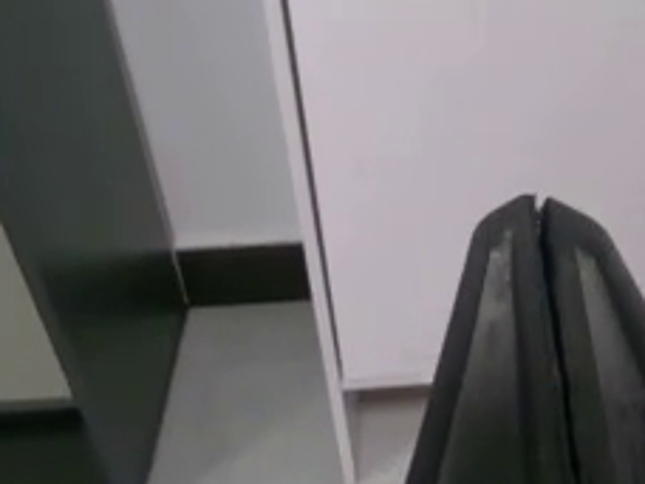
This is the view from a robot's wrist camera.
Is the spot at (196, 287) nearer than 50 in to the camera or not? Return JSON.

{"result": true}

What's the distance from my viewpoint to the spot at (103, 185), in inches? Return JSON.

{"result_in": 27.0}

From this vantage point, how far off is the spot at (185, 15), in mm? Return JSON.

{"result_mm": 724}

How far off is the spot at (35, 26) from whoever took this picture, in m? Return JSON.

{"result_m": 0.598}

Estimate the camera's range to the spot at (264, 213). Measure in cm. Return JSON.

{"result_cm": 82.1}

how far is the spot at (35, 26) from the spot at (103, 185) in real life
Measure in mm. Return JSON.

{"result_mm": 129}

